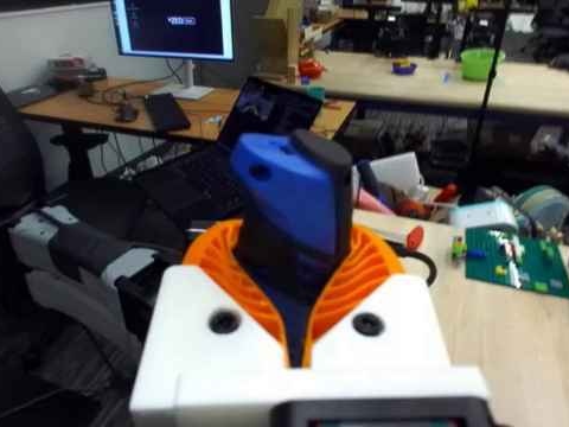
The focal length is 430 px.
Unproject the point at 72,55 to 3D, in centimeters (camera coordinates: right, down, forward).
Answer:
(-109.2, -81.9, 221.9)

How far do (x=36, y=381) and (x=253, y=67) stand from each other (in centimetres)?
183.4

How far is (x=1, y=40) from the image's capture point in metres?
2.02

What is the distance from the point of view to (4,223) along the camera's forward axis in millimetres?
478

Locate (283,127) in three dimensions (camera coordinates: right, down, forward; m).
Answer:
(-0.001, -0.201, 1.012)

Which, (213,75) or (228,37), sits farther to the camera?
(213,75)

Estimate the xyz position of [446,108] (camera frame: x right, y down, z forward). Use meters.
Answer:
(0.739, -0.480, 1.977)

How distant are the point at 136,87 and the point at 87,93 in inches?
8.96

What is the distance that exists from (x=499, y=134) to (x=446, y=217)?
1771mm

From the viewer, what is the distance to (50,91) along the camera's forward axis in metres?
2.00

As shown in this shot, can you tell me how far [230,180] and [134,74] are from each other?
215.1 cm

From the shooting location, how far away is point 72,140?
1.88m

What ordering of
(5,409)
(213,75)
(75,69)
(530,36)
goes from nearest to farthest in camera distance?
1. (5,409)
2. (75,69)
3. (213,75)
4. (530,36)

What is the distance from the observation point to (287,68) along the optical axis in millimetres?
2286

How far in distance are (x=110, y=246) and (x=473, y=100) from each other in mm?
1908

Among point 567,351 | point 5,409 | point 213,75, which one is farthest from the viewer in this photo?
point 213,75

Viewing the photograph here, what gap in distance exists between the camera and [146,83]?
2.12 m

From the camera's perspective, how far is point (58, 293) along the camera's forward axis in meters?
0.49

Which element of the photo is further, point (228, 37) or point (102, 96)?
point (102, 96)

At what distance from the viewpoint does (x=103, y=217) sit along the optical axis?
1.64 metres

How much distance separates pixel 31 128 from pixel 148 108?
83.0 cm

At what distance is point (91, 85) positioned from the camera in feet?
6.57

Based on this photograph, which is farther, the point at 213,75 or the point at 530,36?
the point at 530,36
